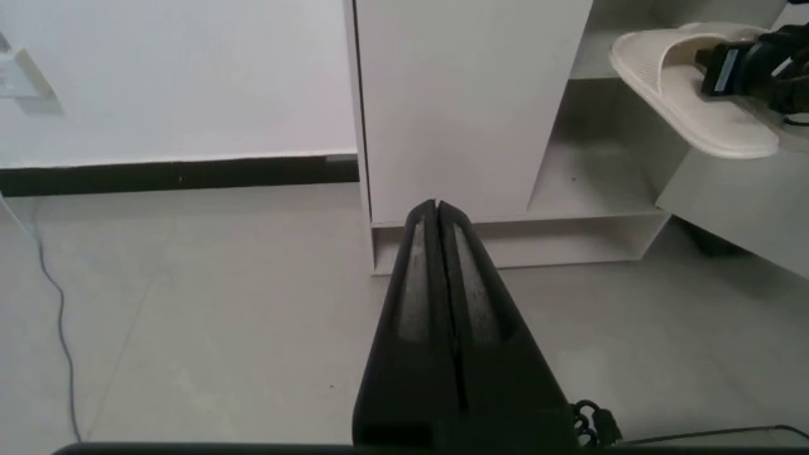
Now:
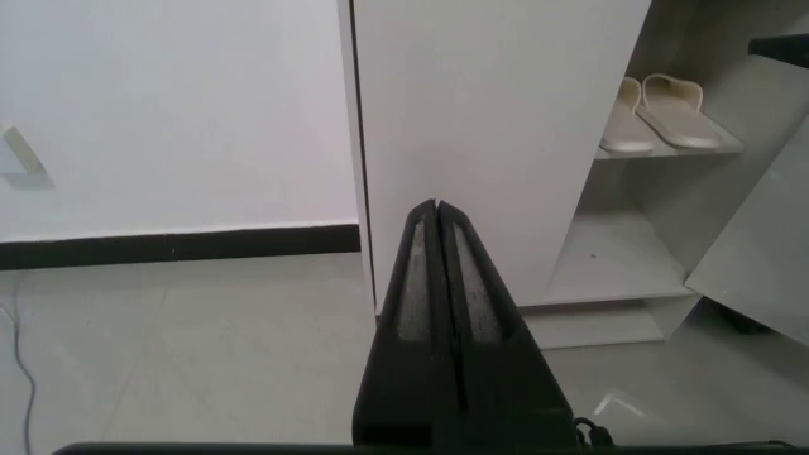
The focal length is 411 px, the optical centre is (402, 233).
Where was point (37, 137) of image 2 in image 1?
[47, 61]
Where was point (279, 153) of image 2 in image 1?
[280, 81]
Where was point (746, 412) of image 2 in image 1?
[701, 319]
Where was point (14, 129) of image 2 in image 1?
[24, 51]
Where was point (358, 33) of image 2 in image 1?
out of view
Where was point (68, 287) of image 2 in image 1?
[83, 212]
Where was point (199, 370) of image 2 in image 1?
[210, 283]
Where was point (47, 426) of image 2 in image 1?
[77, 327]
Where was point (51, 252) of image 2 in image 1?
[64, 179]
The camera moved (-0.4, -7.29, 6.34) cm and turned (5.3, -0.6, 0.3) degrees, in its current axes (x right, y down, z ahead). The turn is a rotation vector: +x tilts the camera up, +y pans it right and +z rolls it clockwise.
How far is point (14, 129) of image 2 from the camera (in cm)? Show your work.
Same point in image 1: (24, 51)
Lens distortion: small
Corrected for the turn = (24, 51) rotated by (-5.3, 0.6, -0.3) degrees = (44, 98)
Shift in y = 98 − 129 = -31 px
Pixels from centre = 98 − 233 = -135 px
Depth = (focal length × move down − pixels from centre × move ahead) ÷ shift = (411 × (-7.29) − (-135) × 6.34) ÷ (-31) = (-2996.19 − (-855.9)) ÷ (-31) = -2140.29 ÷ (-31) = 69.0 cm
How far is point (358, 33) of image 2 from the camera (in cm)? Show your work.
Same point in image 1: out of view, so can't triangulate
Depth by eye ≈ 34.9 cm
